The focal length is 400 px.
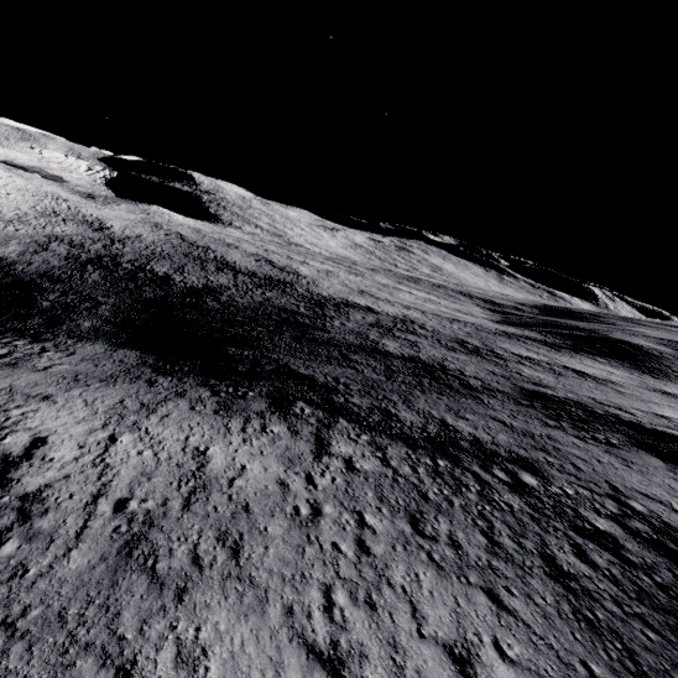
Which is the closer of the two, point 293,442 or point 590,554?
point 590,554

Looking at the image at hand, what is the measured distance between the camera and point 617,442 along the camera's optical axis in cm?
2634

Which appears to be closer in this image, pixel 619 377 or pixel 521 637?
pixel 521 637

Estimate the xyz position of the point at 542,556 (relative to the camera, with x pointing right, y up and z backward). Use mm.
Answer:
(7118, -7619, -14212)

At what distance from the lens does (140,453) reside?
1671 centimetres

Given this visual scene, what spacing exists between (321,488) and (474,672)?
7.86 metres

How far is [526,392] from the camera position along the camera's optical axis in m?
35.5

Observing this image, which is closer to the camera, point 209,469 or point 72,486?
point 72,486

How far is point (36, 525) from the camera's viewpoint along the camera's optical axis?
11.4 meters

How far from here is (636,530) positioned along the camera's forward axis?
16.6 meters

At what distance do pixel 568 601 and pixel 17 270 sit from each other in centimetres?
7105

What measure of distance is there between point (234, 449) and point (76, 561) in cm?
822

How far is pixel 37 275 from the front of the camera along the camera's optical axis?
55.5 meters

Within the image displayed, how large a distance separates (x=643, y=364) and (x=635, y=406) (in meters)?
34.6

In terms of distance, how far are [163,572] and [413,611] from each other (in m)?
6.76

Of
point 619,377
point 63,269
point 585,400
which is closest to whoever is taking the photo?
point 585,400

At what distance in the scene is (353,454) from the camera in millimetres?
19521

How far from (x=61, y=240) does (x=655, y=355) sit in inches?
4212

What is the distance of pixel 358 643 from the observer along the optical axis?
9.54 meters

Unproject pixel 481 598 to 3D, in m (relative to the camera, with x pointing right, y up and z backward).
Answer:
(4.15, -7.55, -11.77)

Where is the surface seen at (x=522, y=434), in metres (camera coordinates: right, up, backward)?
(11.67, -6.13, -25.64)

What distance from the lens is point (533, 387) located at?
37557mm

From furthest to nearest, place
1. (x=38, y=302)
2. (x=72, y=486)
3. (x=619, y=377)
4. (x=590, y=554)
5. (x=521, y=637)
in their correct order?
1. (x=619, y=377)
2. (x=38, y=302)
3. (x=590, y=554)
4. (x=72, y=486)
5. (x=521, y=637)
